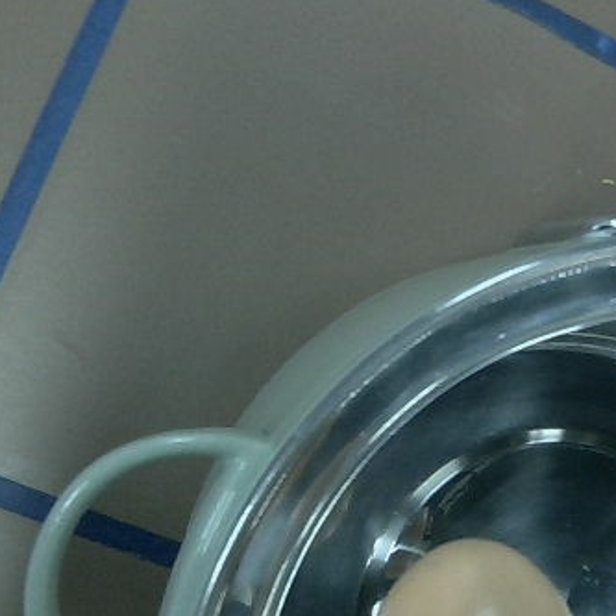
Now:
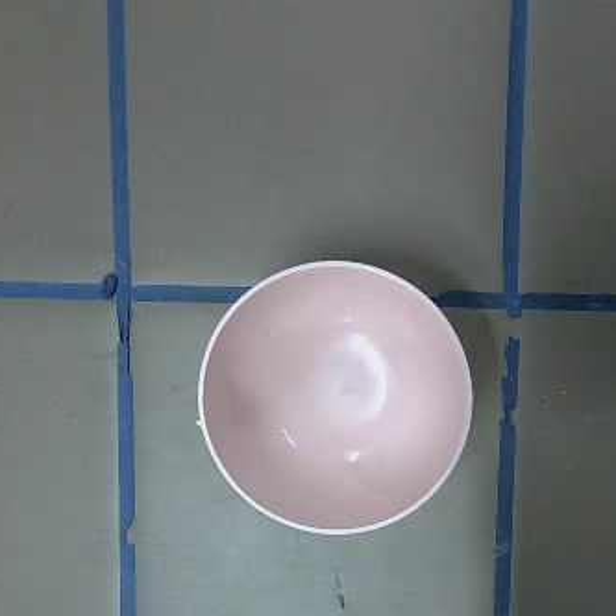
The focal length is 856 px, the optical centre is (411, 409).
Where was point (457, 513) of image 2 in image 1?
out of view
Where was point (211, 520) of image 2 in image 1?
out of view
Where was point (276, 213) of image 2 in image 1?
out of view
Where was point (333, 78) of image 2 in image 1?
out of view
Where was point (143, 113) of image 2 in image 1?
out of view
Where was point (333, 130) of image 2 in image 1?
out of view
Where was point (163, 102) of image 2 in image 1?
out of view
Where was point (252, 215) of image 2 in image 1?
out of view
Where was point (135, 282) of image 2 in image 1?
out of view
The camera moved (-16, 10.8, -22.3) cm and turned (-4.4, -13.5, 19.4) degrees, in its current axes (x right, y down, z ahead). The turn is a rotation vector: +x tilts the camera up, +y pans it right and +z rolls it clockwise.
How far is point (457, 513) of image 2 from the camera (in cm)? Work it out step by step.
In image 1: out of view, so can't triangulate
Estimated depth: about 53.3 cm
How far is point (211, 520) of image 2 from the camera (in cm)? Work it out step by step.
In image 1: out of view, so can't triangulate
Estimated depth: about 53.7 cm
